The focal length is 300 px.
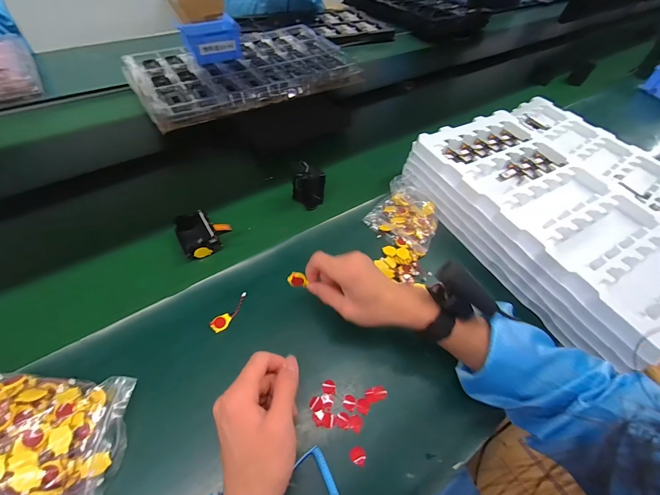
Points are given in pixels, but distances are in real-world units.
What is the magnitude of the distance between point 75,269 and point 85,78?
2.343ft

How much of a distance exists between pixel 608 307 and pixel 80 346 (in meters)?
0.619

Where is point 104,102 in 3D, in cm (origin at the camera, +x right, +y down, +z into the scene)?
(-61.1, -39.3, 81.8)

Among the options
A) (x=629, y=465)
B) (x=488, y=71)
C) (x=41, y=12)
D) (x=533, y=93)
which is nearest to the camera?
(x=629, y=465)

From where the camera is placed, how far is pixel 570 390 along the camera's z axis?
31.2cm

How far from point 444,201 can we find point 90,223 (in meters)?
0.713

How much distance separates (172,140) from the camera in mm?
690

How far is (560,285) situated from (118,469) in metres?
0.543

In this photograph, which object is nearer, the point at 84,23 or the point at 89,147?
the point at 89,147

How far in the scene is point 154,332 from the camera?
1.206ft

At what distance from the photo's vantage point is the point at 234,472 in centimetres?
23.6

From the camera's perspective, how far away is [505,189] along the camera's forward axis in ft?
1.570

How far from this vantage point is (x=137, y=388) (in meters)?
0.334

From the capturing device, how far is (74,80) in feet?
3.090

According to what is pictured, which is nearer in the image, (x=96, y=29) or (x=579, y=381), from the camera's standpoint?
(x=579, y=381)

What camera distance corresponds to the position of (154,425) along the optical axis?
325mm

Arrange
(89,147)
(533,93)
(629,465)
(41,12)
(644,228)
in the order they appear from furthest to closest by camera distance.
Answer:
(41,12), (533,93), (89,147), (644,228), (629,465)

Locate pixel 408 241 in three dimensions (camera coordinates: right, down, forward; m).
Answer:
(0.125, -0.010, 0.481)

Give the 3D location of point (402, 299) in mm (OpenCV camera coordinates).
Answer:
(83, 60, 344)

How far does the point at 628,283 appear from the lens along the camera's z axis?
383 millimetres

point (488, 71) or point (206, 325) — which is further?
point (488, 71)

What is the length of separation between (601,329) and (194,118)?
75.1 cm

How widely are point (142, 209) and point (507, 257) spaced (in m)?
0.756
